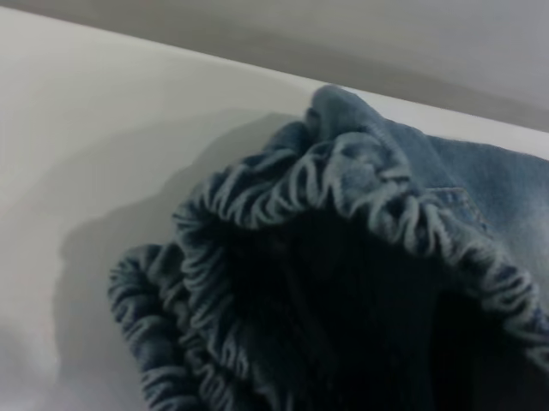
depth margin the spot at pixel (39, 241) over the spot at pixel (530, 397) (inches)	3
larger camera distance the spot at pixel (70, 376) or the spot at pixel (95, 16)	spot at pixel (95, 16)
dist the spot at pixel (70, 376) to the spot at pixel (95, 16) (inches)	5
